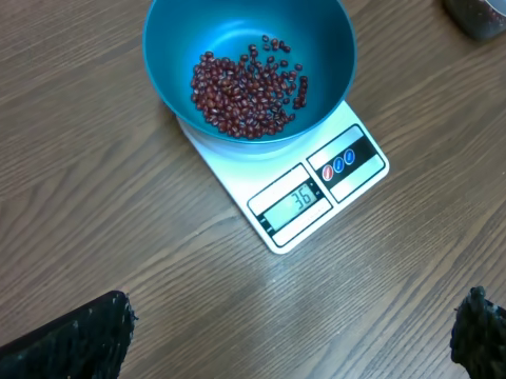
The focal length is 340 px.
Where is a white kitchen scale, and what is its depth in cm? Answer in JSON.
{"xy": [351, 190], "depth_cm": 34.4}
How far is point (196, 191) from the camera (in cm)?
33.7
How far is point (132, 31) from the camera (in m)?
0.362
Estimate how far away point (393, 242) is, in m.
0.355
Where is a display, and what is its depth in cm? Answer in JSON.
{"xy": [298, 198], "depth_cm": 33.1}
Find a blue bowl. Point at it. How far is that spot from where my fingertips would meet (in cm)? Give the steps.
Where the fingertips would meet: pixel (296, 311), depth ≈ 9.5 cm
Blue bowl: pixel (172, 42), depth ≈ 28.9 cm
Forward = object depth - fingertip depth = 28.9 - 9.5 = 19.4 cm
Right of the fingertips ≈ -10.8 cm
Down from the fingertips ≈ -15.9 cm
Total distance = √(forward² + right² + down²) = √(19.4² + (-10.8)² + (-15.9)²) = 27.3 cm
